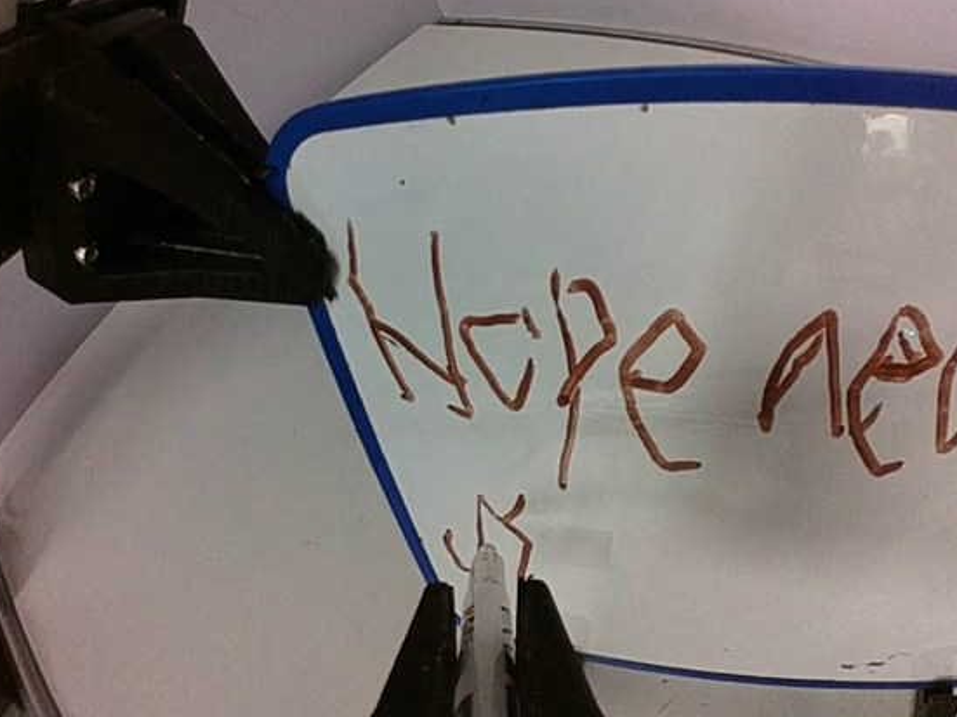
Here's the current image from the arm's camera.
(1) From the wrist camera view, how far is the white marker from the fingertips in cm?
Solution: 2.4 centimetres.
